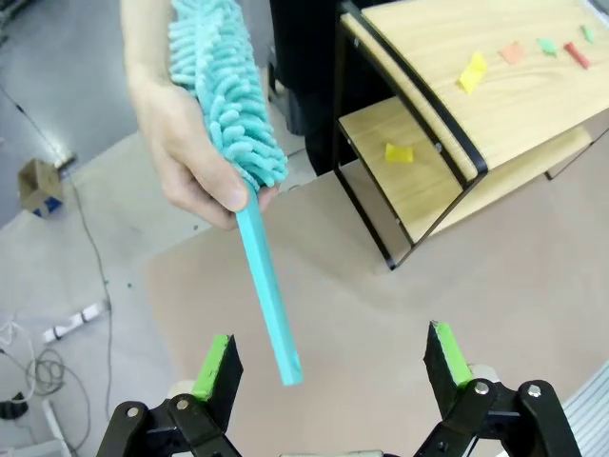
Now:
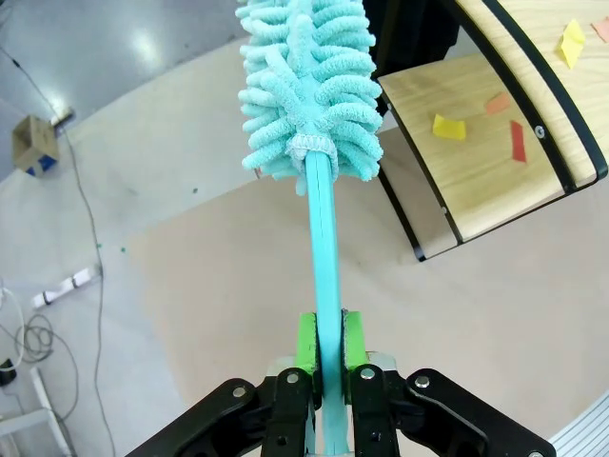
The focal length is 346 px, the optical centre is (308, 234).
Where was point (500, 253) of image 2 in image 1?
[466, 258]
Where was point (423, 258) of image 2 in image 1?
[394, 267]
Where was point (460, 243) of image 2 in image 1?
[412, 246]
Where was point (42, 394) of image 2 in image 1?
[54, 425]
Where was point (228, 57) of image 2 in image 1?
hidden
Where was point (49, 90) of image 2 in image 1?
[52, 135]
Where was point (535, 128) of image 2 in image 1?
[435, 145]
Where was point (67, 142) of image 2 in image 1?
[71, 184]
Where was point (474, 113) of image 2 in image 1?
[421, 139]
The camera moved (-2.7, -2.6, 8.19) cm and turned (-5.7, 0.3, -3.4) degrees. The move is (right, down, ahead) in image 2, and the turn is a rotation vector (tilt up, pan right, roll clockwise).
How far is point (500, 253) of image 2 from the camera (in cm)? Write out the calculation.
In image 1: (466, 258)
Lens distortion: too large to triangulate
Depth by eye ≈ 47.3 cm
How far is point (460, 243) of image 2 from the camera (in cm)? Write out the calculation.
In image 1: (412, 246)
Lens distortion: too large to triangulate
Depth by eye ≈ 32.3 cm
